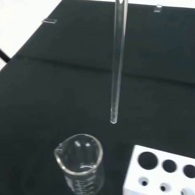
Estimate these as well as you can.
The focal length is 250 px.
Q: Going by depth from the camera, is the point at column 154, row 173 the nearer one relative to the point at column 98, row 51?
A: Yes.
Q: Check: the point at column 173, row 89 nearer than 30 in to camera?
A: Yes.
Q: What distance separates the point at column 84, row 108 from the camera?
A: 22.2 in.
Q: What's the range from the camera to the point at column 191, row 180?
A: 13.7 in.
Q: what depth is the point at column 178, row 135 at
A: 19.6 in.
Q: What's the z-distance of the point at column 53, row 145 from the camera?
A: 19.8 in.
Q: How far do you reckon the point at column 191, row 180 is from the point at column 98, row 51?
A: 17.5 in.
